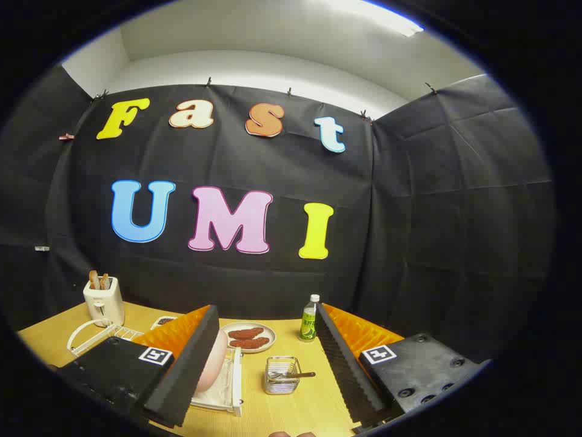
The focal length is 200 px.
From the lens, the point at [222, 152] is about 79.5cm away.
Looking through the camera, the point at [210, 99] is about 79.1cm away.
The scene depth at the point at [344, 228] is 98.6cm.
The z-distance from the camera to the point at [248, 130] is 85.5cm.
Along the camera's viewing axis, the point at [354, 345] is 7.9cm out.
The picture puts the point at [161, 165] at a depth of 69.0cm.
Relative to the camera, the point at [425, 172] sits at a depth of 81.1cm.
